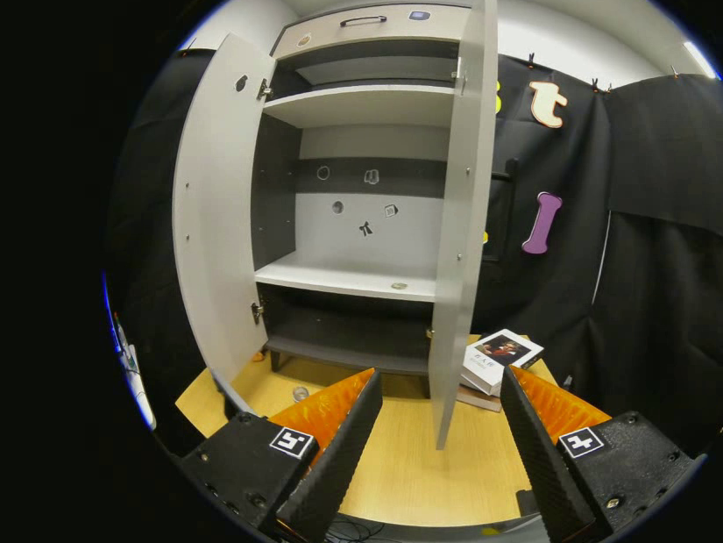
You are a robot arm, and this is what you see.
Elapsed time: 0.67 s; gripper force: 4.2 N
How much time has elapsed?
0.67 s

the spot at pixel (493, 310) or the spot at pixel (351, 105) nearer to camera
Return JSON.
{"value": "spot at pixel (351, 105)"}

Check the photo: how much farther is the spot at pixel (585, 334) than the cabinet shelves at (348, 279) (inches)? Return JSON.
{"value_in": 11.4}

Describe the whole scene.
A cabinet with a pale and dark finish stands on a light wooden surface, with stickers on its back panel and almost nothing on its shelves. Black curtains hang behind it with colourful letters attached, and a few books lie to the right. Two gripper fingers with orange inner parts and black-and-white markers reach in from the bottom.

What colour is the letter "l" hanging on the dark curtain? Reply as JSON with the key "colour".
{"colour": "purple"}

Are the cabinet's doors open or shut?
Both open

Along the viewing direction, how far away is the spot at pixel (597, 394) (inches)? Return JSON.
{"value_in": 27.4}

